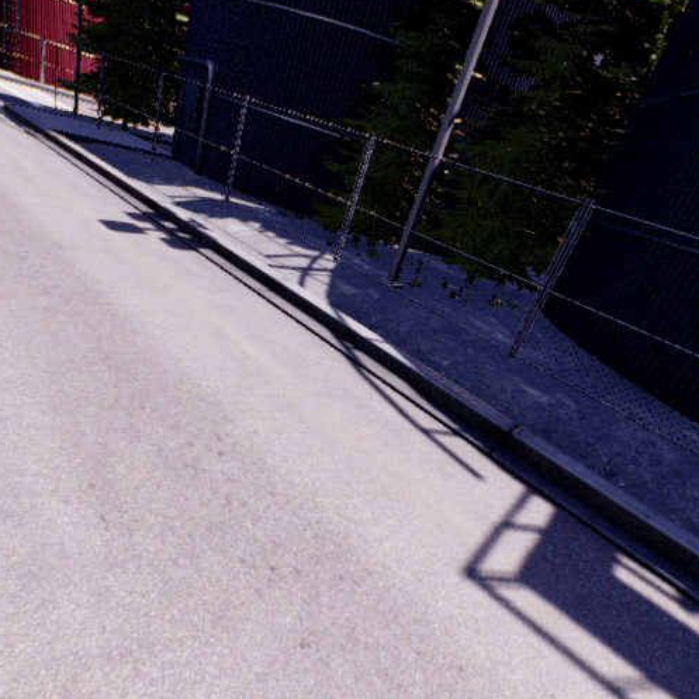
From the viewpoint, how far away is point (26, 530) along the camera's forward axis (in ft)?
9.56

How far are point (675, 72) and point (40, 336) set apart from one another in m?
14.9

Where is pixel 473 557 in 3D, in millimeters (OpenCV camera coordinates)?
(1102, 1863, 3965)

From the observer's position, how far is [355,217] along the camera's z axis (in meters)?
15.0

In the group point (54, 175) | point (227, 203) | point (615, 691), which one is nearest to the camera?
point (615, 691)

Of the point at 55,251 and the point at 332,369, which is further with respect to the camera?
the point at 55,251

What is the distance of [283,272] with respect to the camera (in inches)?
420

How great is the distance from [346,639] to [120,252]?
7566 millimetres

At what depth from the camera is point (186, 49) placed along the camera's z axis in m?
19.5

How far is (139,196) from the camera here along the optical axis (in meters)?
11.8

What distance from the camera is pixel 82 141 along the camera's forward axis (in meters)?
17.3

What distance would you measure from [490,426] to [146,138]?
24.6 metres

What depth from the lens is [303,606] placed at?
3.04 meters

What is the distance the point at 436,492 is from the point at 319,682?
2343mm

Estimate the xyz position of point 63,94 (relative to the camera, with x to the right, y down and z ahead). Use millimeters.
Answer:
(-20639, -18321, 32913)

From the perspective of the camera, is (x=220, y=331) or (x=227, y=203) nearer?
(x=220, y=331)

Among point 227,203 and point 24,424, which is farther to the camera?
point 227,203

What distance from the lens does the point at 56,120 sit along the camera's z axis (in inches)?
746

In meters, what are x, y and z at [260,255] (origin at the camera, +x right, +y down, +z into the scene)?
(-2.28, -2.40, 11.61)

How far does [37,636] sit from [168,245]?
8127 mm

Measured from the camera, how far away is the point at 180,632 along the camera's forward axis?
2644 mm

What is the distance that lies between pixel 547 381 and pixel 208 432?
6622 millimetres

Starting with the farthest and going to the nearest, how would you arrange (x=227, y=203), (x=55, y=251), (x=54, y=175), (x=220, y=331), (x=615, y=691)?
(x=227, y=203)
(x=54, y=175)
(x=55, y=251)
(x=220, y=331)
(x=615, y=691)
